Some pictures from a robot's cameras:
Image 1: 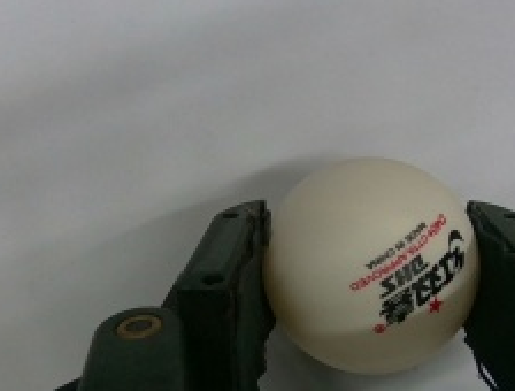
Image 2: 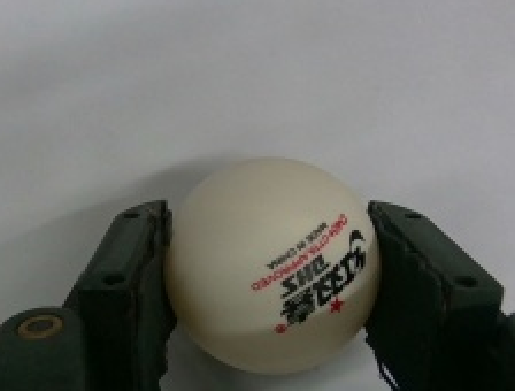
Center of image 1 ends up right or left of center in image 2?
left
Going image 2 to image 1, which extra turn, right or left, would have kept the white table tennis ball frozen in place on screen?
right
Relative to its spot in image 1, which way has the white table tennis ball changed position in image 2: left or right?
left
